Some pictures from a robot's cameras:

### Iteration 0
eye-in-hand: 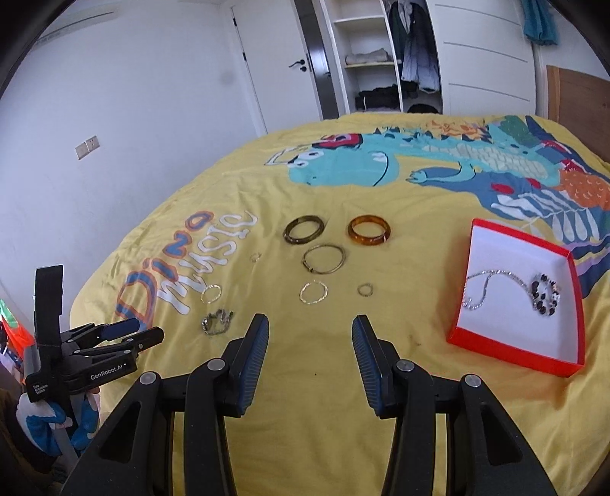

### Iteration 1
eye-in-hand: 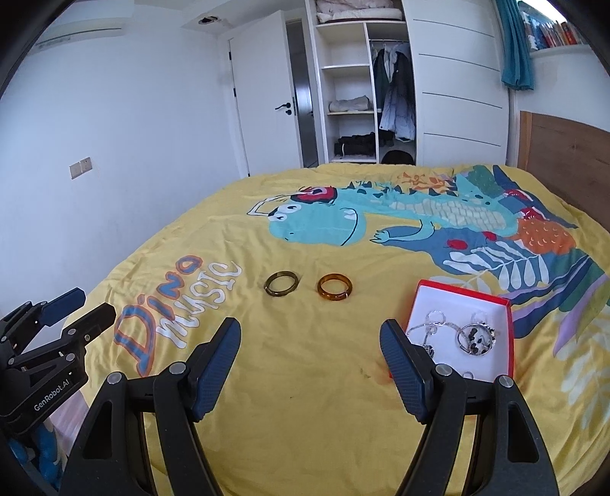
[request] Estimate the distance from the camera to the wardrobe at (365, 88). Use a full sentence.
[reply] The distance from the camera to the wardrobe at (365, 88) is 1576 mm.
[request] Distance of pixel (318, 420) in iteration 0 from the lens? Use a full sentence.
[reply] From the look of it, pixel (318, 420) in iteration 0 is 196 mm from the camera.
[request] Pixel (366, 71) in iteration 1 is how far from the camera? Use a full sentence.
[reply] The camera sees pixel (366, 71) in iteration 1 at a depth of 1329 mm.
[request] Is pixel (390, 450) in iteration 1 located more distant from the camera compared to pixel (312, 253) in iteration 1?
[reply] no
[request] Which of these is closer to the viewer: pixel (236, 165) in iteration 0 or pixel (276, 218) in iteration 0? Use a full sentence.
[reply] Comparing pixel (236, 165) in iteration 0 with pixel (276, 218) in iteration 0, the nearer to the camera is pixel (276, 218) in iteration 0.
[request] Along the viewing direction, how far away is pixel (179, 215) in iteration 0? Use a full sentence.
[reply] Measured from the camera, pixel (179, 215) in iteration 0 is 645 mm away.
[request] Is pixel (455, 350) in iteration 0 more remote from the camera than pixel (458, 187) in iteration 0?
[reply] no
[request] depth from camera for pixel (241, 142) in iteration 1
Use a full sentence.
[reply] Along the camera's viewing axis, pixel (241, 142) in iteration 1 is 2293 mm out.
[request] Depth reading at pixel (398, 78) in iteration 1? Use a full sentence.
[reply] The camera sees pixel (398, 78) in iteration 1 at a depth of 1187 mm.
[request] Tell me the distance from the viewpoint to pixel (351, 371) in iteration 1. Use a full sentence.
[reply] Pixel (351, 371) in iteration 1 is at a depth of 335 mm.
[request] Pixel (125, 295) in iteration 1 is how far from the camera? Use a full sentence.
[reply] Looking through the camera, pixel (125, 295) in iteration 1 is about 533 mm away.
